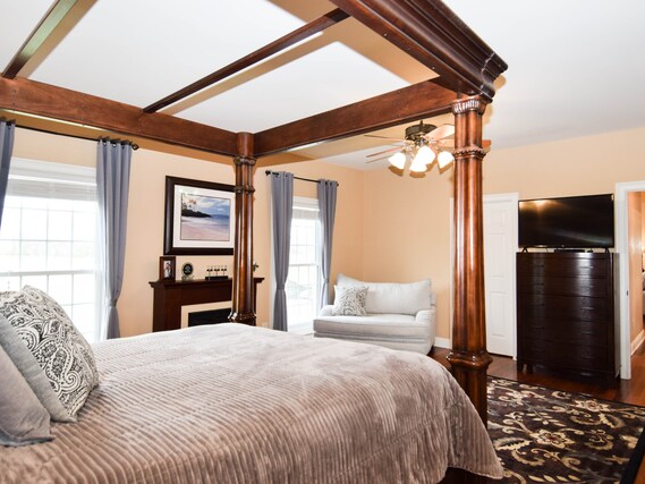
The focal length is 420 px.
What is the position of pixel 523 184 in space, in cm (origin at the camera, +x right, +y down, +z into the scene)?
(248, -72, 514)

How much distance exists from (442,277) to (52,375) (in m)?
5.19

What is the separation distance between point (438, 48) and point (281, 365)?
149 cm

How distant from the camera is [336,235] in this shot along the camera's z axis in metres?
6.36

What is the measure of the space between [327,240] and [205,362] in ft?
13.5

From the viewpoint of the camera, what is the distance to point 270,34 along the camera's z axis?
8.21 ft

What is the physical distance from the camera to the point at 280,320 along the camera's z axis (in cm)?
534

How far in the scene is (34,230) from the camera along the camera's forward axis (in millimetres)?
3678

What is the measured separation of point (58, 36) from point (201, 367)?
2.14m

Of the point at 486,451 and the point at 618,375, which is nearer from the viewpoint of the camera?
the point at 486,451

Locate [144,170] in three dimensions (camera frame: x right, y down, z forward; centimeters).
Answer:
(-181, -73, 428)

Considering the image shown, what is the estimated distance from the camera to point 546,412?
3440mm

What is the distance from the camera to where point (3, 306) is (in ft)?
4.30

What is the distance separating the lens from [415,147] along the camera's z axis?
3.78 meters

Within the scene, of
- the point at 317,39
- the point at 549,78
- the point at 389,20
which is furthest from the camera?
the point at 549,78

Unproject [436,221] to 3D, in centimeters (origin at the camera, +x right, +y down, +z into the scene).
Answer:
(163, -29, 592)

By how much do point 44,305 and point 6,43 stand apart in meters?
2.10

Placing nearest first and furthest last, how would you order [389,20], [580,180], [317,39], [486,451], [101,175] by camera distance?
[389,20] < [486,451] < [317,39] < [101,175] < [580,180]

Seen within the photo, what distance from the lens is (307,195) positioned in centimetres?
590

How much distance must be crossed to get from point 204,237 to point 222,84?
201 centimetres

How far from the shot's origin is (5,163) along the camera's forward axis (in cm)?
335

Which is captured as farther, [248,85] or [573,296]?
[573,296]

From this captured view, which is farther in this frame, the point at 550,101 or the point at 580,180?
the point at 580,180
